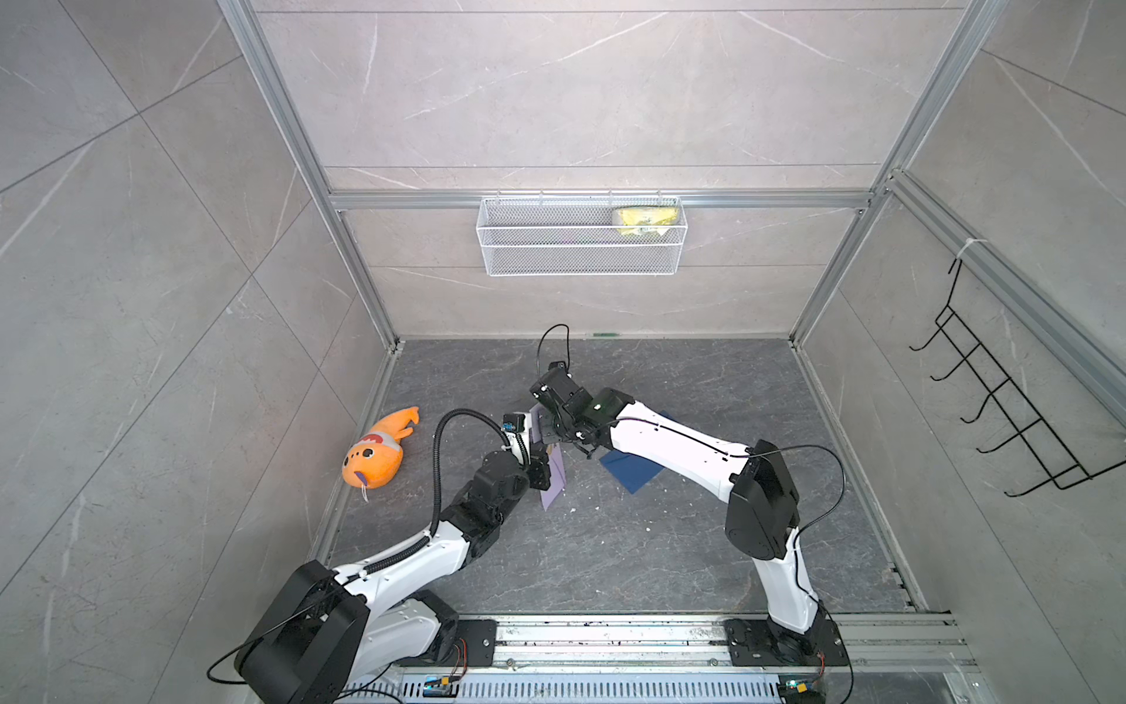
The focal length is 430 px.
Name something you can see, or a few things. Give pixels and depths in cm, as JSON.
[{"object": "orange fish plush toy", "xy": [372, 461], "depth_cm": 88.3}]
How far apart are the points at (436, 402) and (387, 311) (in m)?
0.33
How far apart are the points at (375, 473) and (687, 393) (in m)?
0.76
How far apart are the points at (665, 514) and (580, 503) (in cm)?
18.1
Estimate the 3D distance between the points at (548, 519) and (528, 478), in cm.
20.3
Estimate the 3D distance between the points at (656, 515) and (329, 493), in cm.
74.4
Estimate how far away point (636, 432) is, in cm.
58.3
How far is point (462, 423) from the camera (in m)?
1.04
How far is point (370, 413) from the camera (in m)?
1.13
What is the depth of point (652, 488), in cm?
94.0
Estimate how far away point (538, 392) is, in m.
0.67
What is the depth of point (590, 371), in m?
1.16
